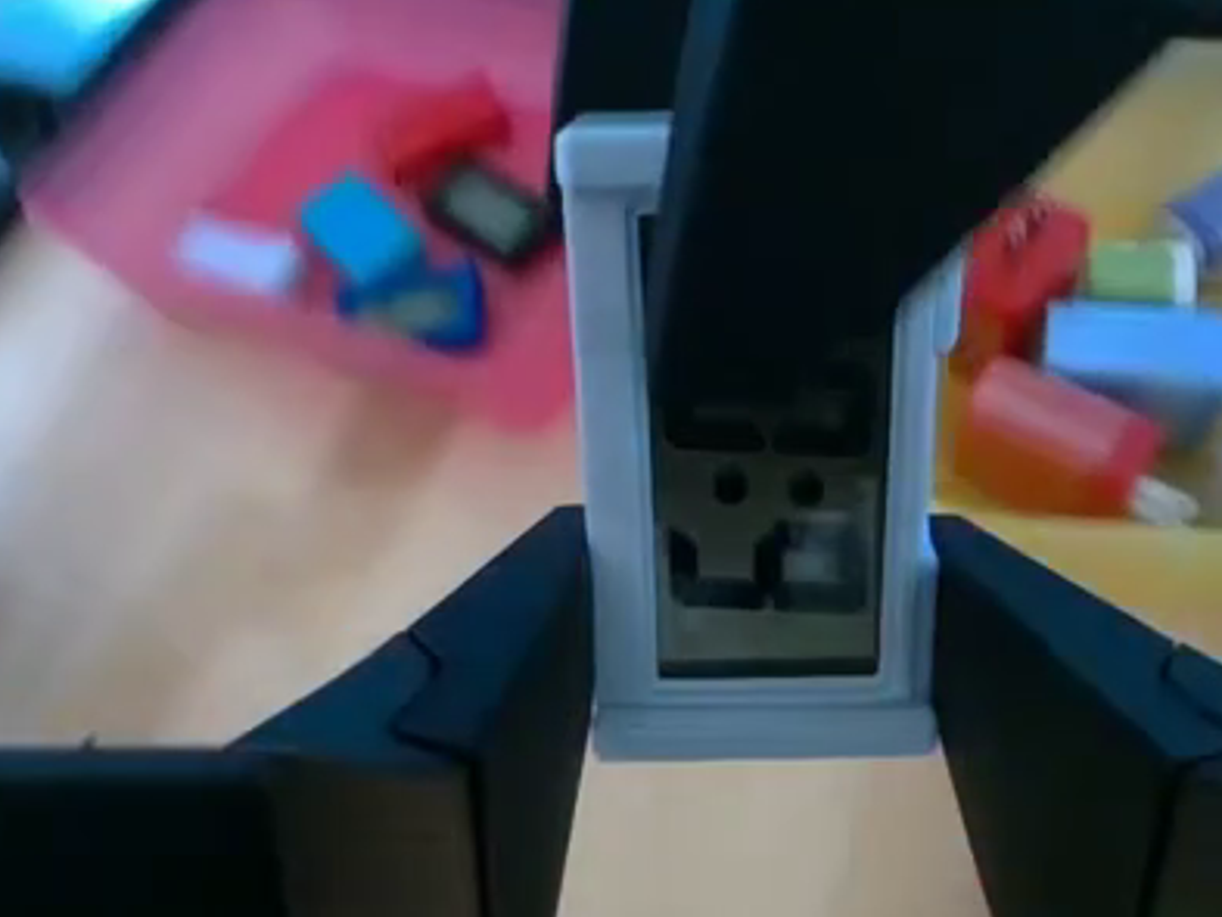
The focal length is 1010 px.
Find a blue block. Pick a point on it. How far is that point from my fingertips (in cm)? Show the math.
Where the fingertips would meet: at (752, 556), depth ~ 11.0 cm
Blue block: at (356, 228), depth ~ 44.8 cm
Ahead = object depth - fingertip depth = 44.8 - 11.0 = 33.8 cm
Right of the fingertips ~ -14.5 cm
Down from the fingertips ~ -8.7 cm
Straight-line distance = sqrt(ahead**2 + right**2 + down**2) = sqrt(33.8**2 + (-14.5)**2 + (-8.7)**2) = 37.8 cm
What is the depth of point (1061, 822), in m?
0.07
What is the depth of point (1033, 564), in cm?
9.1
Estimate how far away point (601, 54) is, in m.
0.12
